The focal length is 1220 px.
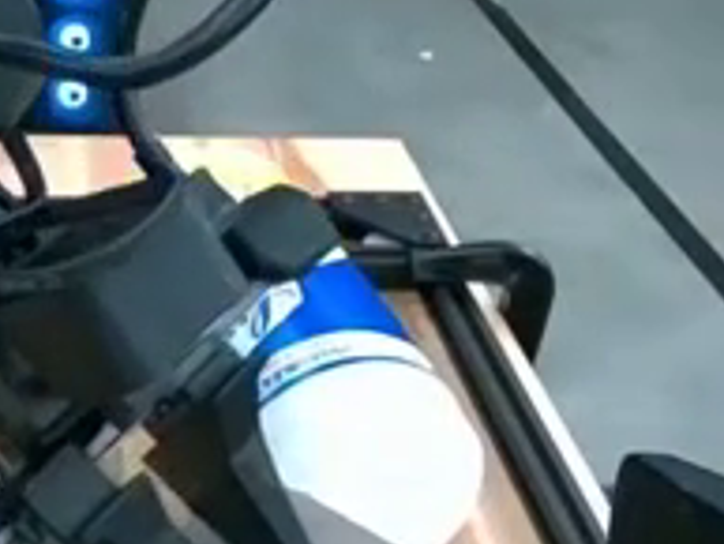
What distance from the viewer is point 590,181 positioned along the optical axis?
2882mm

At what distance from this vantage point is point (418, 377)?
0.494 meters

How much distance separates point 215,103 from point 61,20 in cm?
71.6

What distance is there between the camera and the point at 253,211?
38.4 centimetres

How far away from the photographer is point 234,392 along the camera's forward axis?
349 mm

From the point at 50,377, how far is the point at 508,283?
43.4 cm

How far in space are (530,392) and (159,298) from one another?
1.259ft

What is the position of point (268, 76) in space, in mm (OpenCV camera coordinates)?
(-248, -493, 3133)

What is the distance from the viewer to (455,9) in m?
3.712

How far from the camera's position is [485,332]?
68.3cm

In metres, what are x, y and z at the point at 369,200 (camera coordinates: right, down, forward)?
(0.001, -0.043, 0.765)

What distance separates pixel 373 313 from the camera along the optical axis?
524 mm

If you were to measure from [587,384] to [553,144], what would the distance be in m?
0.944

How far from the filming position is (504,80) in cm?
330.0

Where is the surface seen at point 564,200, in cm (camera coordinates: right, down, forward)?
(42.0, -15.2, 279.1)

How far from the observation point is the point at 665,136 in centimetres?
313.7

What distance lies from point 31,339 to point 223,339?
0.191 feet
